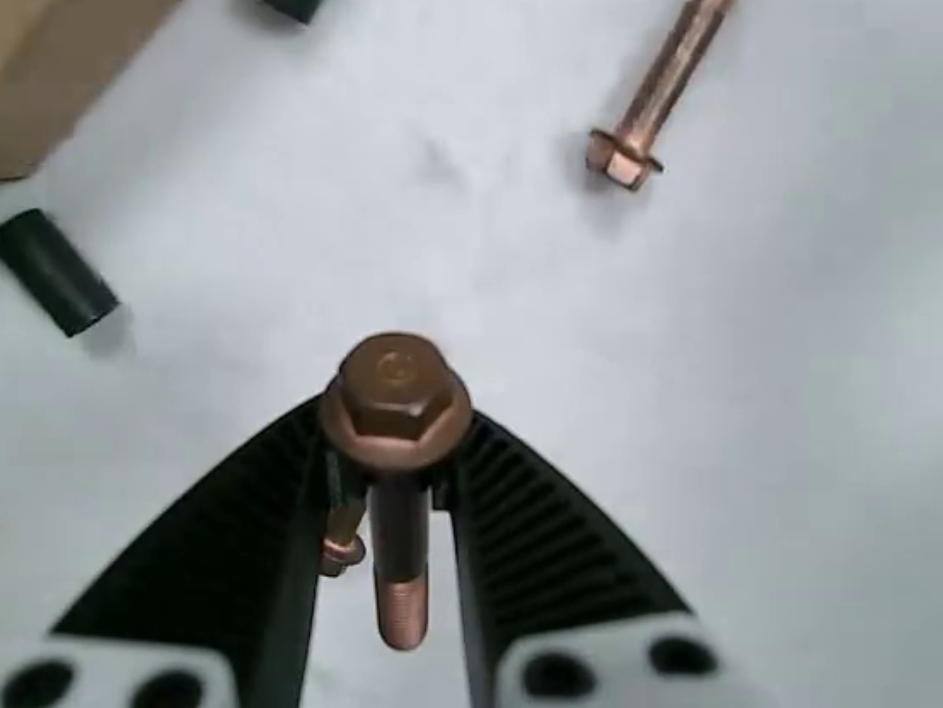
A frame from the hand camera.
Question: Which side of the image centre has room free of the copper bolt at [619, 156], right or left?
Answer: left

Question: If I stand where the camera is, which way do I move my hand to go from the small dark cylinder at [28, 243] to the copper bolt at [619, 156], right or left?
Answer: right

